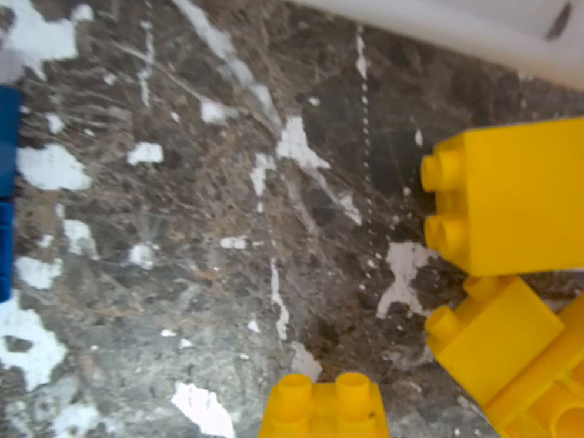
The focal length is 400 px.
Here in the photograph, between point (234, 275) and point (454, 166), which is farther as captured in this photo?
point (234, 275)

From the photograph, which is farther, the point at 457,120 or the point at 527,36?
the point at 457,120

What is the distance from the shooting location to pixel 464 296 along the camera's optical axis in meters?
0.121

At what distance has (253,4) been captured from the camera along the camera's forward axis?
0.123 m

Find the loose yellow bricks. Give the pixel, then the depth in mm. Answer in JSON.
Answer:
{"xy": [536, 197], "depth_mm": 87}

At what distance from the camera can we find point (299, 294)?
0.128 metres

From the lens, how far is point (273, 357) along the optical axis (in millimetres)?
130

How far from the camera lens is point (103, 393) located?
0.456 ft

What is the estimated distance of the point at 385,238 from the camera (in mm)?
123

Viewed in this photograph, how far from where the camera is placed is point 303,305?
128 millimetres

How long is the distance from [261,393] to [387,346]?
1.75 inches

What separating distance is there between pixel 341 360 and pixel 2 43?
143 mm

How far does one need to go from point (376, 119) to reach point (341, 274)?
46 millimetres

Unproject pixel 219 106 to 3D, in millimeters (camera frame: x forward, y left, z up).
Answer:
(127, 22, 32)

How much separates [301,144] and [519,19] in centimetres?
6.4

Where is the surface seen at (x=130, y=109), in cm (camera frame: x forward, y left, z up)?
(13.0, 5.0, 3.2)

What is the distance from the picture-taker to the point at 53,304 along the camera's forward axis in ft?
0.456
